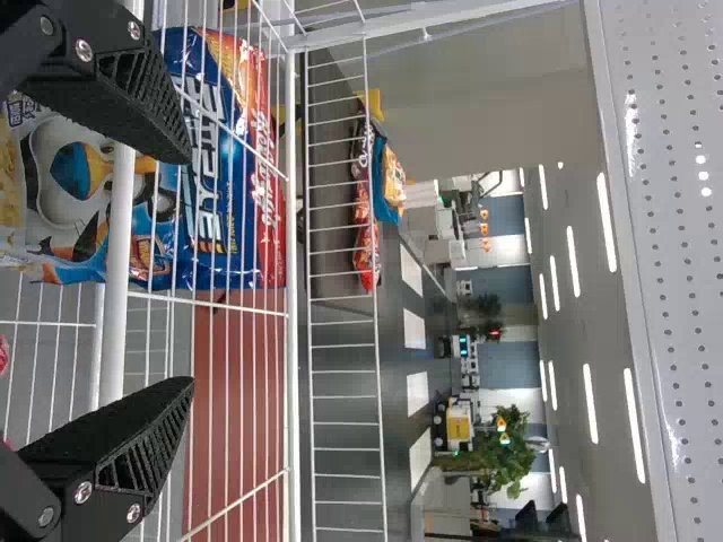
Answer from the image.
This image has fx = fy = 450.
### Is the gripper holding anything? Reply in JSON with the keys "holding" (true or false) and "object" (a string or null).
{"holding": false, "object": null}

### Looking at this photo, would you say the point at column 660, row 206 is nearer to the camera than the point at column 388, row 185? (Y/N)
Y

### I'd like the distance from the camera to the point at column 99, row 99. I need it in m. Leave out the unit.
0.118

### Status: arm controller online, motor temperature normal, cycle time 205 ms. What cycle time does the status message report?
205 ms

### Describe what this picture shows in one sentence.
A sideways view from a gripper camera shows snack bags in and around white wire racks, with a large room with ceiling lights and a leafy plant in the background.

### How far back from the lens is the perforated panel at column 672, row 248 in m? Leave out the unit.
0.412

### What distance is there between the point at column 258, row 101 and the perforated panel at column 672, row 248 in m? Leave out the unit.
0.448

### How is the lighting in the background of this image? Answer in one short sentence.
The background is lit by bright white strip lights on the ceiling.

